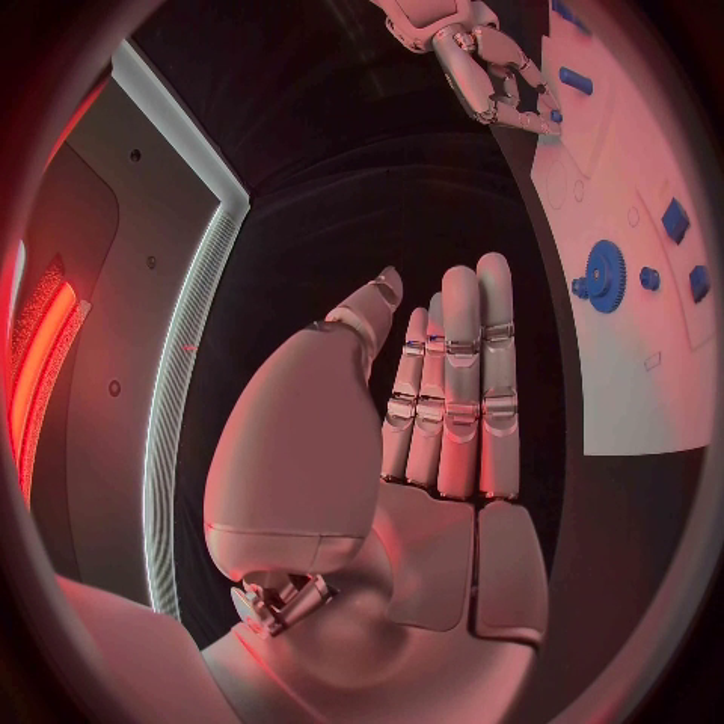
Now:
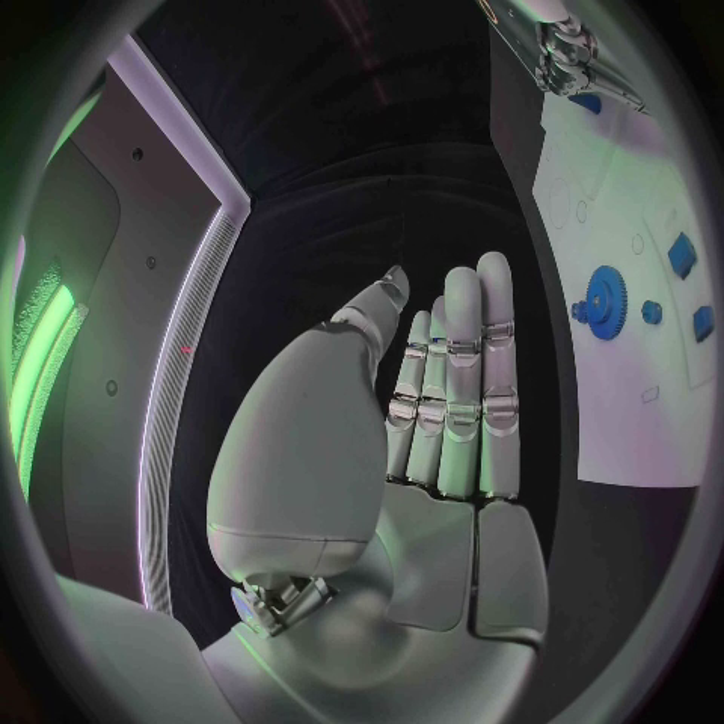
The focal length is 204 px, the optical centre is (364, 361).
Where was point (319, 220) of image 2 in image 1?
[318, 214]
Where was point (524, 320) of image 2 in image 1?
[524, 300]
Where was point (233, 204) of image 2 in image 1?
[232, 201]
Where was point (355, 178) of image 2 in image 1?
[353, 171]
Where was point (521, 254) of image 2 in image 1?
[521, 240]
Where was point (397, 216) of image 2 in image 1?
[396, 206]
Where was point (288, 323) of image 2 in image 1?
[290, 316]
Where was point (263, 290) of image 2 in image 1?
[264, 285]
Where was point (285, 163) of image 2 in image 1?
[283, 159]
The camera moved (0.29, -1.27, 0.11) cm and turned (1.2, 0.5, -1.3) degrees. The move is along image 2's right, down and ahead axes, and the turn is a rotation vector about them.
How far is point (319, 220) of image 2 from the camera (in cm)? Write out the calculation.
In image 1: (318, 214)
Lens distortion: too large to triangulate
Estimated depth ≈ 94.7 cm
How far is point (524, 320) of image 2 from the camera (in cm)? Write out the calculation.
In image 1: (524, 300)
Lens distortion: too large to triangulate
Estimated depth ≈ 47.0 cm
